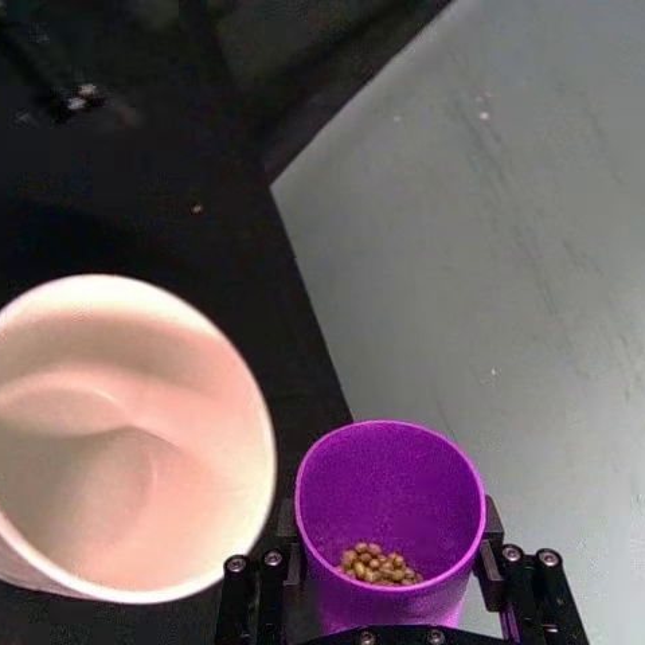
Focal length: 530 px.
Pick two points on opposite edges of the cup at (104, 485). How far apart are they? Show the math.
True span ≈ 12.8 cm
Edge pixels: (82, 597), (145, 283)
Apparent span = sqrt((145 - 82)^2 + (597 - 283)^2) = 320 px
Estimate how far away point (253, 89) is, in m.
0.805
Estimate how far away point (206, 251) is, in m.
0.413
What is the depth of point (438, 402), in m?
0.738
